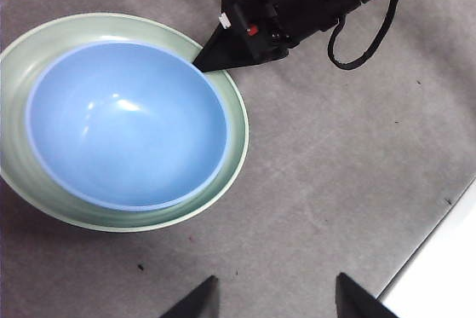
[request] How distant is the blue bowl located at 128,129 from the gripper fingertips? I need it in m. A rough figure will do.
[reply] 0.26
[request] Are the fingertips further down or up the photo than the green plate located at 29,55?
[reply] down
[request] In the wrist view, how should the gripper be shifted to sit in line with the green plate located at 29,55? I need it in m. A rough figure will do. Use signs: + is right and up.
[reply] -0.20, +0.07
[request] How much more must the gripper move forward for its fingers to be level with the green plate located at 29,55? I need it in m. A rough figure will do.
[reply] 0.22
